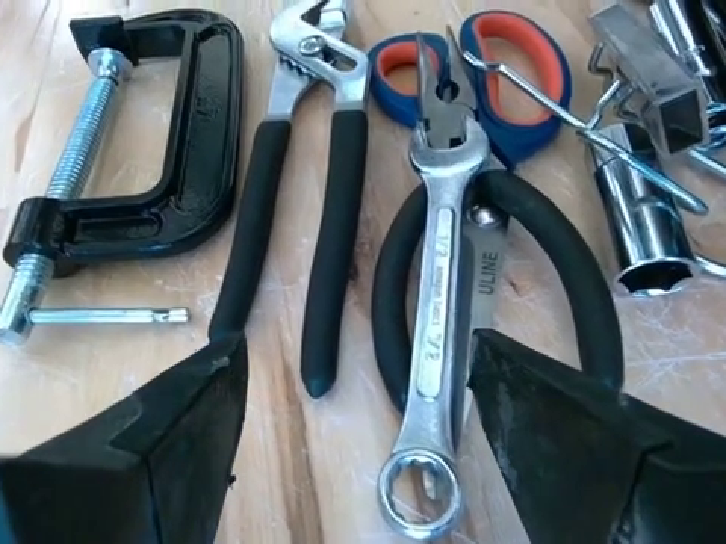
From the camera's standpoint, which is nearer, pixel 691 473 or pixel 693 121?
pixel 691 473

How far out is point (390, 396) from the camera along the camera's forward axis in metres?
0.144

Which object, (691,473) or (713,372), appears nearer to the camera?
(691,473)

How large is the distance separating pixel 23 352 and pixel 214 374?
0.415ft

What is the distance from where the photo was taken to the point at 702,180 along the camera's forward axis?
18.5cm

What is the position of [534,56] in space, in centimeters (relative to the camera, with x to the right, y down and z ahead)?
(7.4, -9.4, 22.1)

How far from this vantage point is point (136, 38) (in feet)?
0.771

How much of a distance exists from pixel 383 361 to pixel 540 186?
9.3 cm

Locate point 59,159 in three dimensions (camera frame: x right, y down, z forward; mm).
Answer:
(-128, -48, 194)

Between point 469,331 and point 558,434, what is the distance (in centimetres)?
7.4

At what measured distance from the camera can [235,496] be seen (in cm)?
13.5

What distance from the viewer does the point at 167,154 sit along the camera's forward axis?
7.40 inches

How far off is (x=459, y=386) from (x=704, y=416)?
0.067 m

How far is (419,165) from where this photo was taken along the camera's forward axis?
0.167m

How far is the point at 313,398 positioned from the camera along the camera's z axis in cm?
14.7

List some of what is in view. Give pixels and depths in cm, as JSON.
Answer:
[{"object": "black C-clamp", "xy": [206, 133], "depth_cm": 19.9}, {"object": "silver wrench", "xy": [430, 348], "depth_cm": 13.9}]

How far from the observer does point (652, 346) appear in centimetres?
15.4

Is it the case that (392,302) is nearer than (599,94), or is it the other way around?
(392,302)
